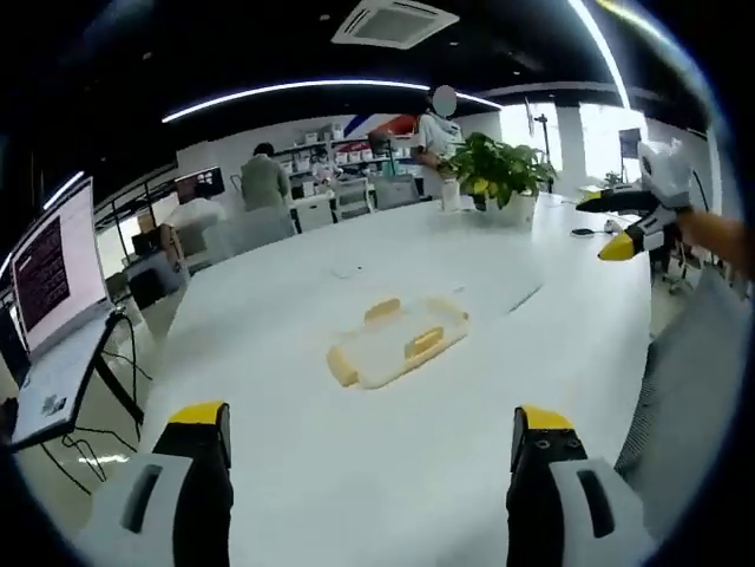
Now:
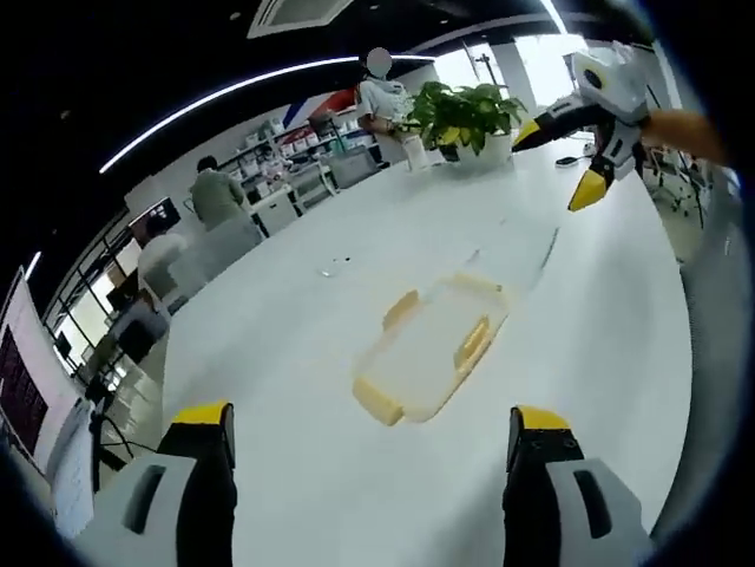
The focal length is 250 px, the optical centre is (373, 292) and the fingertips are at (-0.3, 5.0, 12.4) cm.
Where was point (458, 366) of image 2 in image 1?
[407, 357]
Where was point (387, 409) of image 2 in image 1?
[344, 371]
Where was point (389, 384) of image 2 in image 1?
[354, 358]
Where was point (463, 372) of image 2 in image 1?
[411, 363]
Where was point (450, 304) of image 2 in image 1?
[423, 318]
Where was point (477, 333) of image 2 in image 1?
[429, 337]
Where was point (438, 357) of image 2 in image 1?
[393, 346]
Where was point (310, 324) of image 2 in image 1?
[312, 307]
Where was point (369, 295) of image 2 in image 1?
[365, 298]
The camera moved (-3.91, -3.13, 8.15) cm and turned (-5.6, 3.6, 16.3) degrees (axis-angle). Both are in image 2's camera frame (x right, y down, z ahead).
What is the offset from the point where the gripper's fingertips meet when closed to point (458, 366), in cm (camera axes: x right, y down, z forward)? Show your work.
In image 1: (407, 357)
Lens distortion: too large to triangulate
Depth by eye ≈ 21.1 cm
Right of the camera ≈ 7.7 cm
Down from the camera ≈ 6.8 cm
From the fingertips = (right, down, depth) - fingertips = (7.7, 6.8, 21.1) - (-0.3, 5.0, 12.4) = (8.0, 1.8, 8.7) cm
Between the fingers? no
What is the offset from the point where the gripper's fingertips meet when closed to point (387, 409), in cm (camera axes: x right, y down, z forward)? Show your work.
In image 1: (344, 371)
Lens distortion: too large to triangulate
Depth by eye ≈ 21.7 cm
Right of the camera ≈ 1.3 cm
Down from the camera ≈ 11.0 cm
From the fingertips = (right, down, depth) - fingertips = (1.3, 11.0, 21.7) - (-0.3, 5.0, 12.4) = (1.6, 6.0, 9.3) cm
Between the fingers? no
